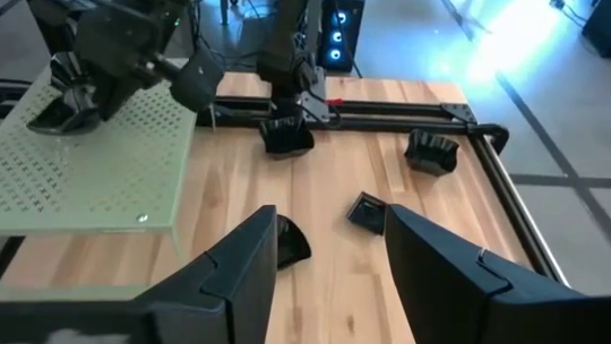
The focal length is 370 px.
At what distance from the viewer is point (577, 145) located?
6.894 feet

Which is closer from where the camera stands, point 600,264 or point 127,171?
point 127,171

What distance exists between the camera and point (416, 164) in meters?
0.65

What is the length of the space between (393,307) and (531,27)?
11.883 ft

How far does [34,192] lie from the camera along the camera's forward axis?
14.86 inches

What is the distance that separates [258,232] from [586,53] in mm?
3775

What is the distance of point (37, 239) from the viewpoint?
509 mm

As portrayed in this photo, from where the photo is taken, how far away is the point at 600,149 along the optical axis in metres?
2.08

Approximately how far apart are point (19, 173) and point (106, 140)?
0.303 feet

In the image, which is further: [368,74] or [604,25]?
[604,25]

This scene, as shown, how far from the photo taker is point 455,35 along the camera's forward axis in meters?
2.98

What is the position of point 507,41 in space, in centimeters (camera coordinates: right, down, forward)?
(166.7, -107.8, 297.9)

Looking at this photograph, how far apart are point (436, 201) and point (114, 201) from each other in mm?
472

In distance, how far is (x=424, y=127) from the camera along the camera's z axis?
71.5cm

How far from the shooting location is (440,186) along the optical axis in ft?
2.08

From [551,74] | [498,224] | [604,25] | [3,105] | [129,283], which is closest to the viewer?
[129,283]

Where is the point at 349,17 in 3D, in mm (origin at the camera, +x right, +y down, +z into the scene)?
(259, -917, 2150)

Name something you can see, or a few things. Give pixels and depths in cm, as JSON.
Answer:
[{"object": "mat", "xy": [79, 175], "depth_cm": 39.7}]
